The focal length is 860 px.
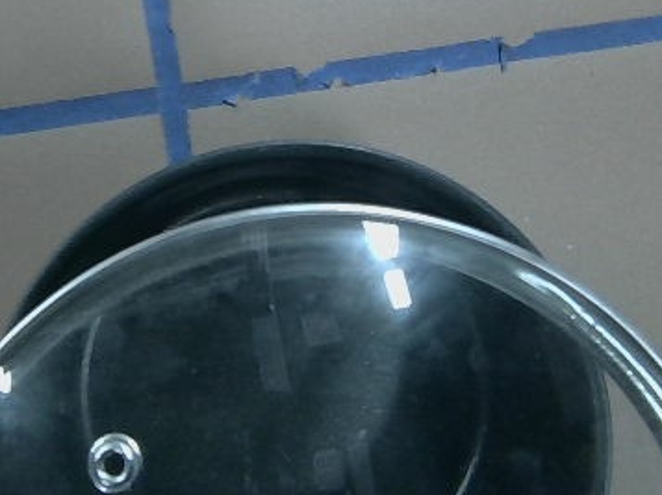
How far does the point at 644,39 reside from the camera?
336 millimetres

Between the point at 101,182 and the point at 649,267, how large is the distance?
211 millimetres

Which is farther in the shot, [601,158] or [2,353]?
[601,158]

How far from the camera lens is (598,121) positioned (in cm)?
33.6

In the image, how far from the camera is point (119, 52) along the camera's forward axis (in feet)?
1.034

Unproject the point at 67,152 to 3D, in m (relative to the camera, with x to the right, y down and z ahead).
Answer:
(-0.098, -0.035, 0.314)

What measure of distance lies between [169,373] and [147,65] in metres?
0.138

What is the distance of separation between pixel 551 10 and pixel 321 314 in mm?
173

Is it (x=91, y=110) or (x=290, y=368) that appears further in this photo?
(x=91, y=110)

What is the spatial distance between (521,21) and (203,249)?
0.186 meters

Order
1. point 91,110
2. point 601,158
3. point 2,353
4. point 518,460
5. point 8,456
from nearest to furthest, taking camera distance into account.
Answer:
1. point 2,353
2. point 8,456
3. point 518,460
4. point 91,110
5. point 601,158

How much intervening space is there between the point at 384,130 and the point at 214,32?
0.074 metres

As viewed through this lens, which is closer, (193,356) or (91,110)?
(193,356)

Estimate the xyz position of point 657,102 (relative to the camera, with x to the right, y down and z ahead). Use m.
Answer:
(0.124, -0.055, 0.338)

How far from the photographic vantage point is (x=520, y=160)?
13.11 inches

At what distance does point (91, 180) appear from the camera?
31.6 centimetres

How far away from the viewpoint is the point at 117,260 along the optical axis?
0.196m

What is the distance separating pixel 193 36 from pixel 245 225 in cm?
14.3

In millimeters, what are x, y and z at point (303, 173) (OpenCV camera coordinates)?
(-8, -22, 260)

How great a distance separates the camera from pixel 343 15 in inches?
12.74

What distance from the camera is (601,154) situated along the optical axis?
0.336m

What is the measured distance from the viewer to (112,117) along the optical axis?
1.036 ft

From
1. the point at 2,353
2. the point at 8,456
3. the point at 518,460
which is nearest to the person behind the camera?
the point at 2,353
